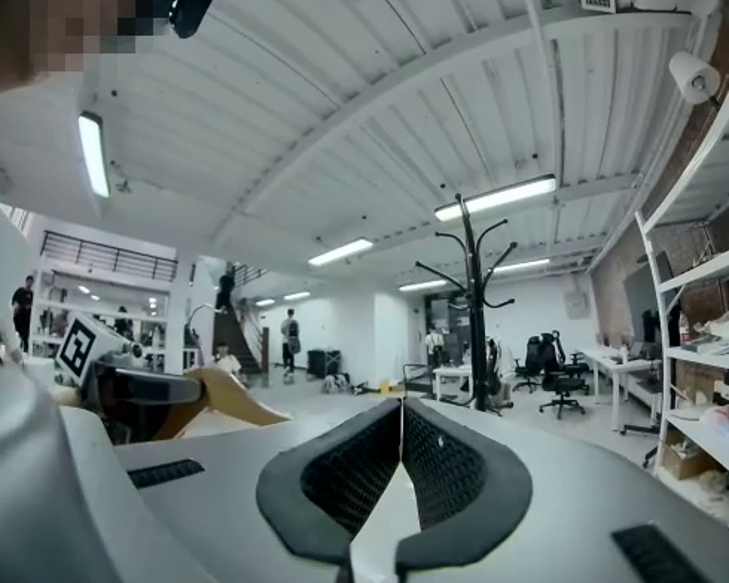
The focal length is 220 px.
In terms of distance to the camera, which is greater: pixel (519, 281) or pixel (569, 424)?
=> Pixel (519, 281), by depth.
does pixel (360, 113) sit further than 1.8 m away from the lens
(Y/N)
=> N
Based on this photo, what's the distance between pixel (569, 424) and pixel (278, 142)?
=> About 4.44 m.
What's the depth to pixel (386, 316)?
=> Looks like 4.91 m.
From where this photo was taken, how far away is pixel (278, 142)?
=> Looks like 1.76 m.
How far off is pixel (539, 311) from pixel (325, 168)?
=> It's about 5.26 m.
Along the viewing direction, how far away is pixel (325, 168)?
=> The camera is 2.12 m from pixel (325, 168).
Quick check: how far is pixel (360, 113) from pixel (386, 316)?
=> Roughly 4.07 m in a straight line.
